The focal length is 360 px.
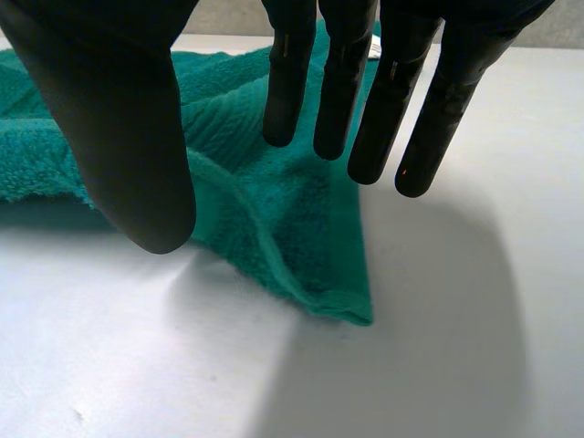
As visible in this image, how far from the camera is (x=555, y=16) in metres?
0.506

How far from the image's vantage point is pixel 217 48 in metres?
0.621

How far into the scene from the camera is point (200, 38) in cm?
67.5

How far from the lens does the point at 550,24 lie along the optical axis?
0.512 metres
